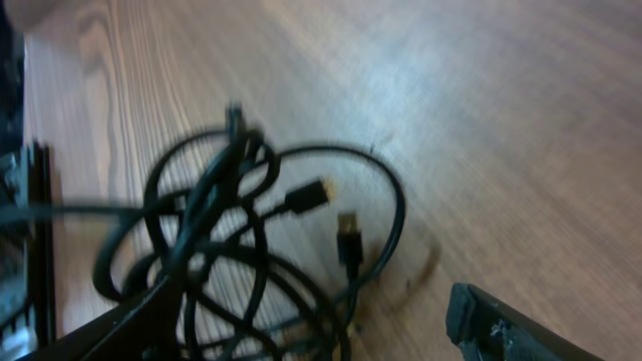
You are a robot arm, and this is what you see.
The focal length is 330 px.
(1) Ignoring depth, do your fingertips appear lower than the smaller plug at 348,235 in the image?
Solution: Yes
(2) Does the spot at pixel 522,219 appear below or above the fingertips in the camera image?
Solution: Above
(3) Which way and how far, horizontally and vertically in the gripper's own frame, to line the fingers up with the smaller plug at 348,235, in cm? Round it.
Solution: Right 2 cm; down 4 cm
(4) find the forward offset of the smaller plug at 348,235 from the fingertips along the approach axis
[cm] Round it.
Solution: 9 cm
